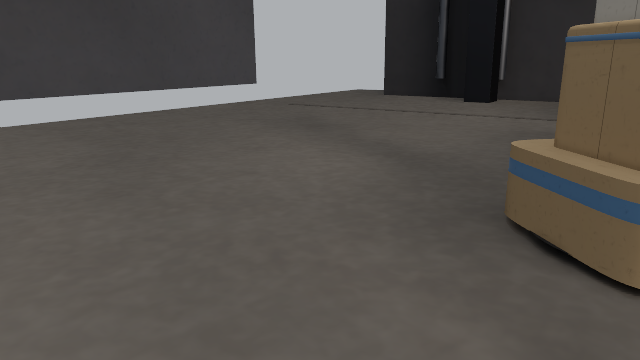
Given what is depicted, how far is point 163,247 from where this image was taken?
1.067 m

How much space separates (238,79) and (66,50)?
110.42 inches

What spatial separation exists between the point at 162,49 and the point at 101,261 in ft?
20.332

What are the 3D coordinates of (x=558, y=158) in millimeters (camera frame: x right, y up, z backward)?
(501, 45, -997)

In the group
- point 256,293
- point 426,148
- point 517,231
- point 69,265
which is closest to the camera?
point 256,293

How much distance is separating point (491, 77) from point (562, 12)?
0.831 metres

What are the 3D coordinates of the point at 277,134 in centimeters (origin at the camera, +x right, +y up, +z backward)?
(-23.7, 25.4, -265.0)

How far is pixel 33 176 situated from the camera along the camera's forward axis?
1734 mm

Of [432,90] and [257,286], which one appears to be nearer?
[257,286]

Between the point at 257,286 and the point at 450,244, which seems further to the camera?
the point at 450,244

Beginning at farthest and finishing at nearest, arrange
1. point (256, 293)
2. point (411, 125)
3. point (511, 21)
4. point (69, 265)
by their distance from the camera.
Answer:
point (511, 21) > point (411, 125) > point (69, 265) > point (256, 293)

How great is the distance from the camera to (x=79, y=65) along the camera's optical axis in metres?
5.709

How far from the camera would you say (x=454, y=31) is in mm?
4818

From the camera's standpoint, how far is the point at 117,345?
0.701m

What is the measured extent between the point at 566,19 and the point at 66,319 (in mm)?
4629

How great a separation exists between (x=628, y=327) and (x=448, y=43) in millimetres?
4532

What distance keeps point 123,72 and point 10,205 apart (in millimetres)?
5280

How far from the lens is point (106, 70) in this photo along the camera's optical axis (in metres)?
5.991

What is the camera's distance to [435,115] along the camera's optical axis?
3.456m

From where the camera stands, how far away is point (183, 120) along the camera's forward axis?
3299 mm

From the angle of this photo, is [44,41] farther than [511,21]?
Yes

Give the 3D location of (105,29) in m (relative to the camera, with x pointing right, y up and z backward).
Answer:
(-2.671, 1.874, -5.907)

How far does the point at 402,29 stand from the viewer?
513.9 centimetres
